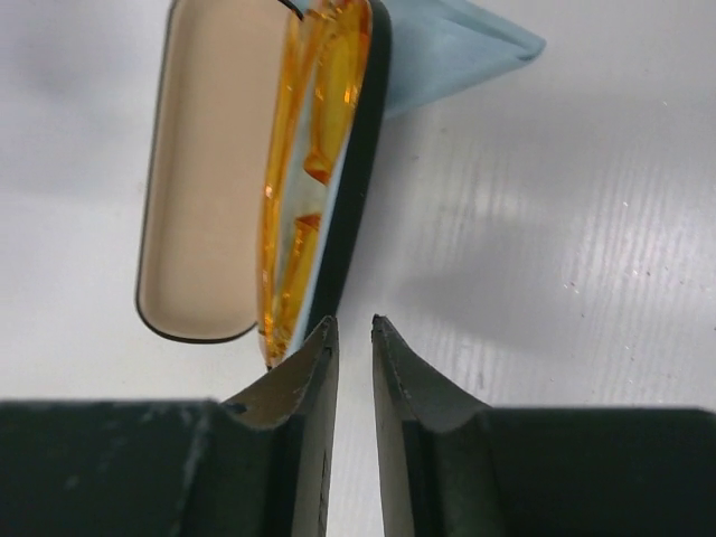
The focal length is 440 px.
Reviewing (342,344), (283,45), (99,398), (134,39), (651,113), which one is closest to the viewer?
(651,113)

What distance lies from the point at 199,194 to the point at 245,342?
0.084m

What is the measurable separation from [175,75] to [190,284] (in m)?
0.110

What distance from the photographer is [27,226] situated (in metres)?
0.295

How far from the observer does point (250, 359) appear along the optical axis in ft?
0.782

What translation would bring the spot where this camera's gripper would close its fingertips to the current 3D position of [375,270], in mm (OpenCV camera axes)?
(9, -20, 54)

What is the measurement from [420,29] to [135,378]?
0.255m

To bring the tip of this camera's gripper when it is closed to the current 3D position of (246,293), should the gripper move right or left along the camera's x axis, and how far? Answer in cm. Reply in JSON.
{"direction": "left", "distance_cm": 5.8}

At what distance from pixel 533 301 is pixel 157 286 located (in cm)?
18.1

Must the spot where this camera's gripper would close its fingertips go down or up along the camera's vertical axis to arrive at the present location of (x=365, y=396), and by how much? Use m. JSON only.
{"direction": "down", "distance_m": 0.043}

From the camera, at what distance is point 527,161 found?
0.172 m

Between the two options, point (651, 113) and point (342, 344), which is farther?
point (342, 344)

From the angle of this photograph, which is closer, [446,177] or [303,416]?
[303,416]

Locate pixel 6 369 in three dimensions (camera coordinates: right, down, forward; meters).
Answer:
(-0.270, 0.073, 0.330)

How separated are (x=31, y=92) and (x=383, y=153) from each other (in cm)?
24.0

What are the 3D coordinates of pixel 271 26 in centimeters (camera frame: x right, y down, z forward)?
(-4.1, -11.6, 20.3)

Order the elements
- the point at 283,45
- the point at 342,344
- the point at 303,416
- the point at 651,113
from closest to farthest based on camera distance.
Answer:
the point at 303,416 < the point at 651,113 < the point at 283,45 < the point at 342,344

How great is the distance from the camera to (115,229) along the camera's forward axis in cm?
26.3

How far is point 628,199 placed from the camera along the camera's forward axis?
16.1 cm

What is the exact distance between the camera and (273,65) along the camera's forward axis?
206mm

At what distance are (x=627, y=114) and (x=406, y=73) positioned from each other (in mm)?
85

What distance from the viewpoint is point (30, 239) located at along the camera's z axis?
0.295m

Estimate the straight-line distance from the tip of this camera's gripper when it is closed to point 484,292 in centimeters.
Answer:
6.6

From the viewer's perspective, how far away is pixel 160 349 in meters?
0.264

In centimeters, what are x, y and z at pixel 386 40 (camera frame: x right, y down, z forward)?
(0.9, -7.8, 14.4)

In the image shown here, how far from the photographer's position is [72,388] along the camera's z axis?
0.994 ft
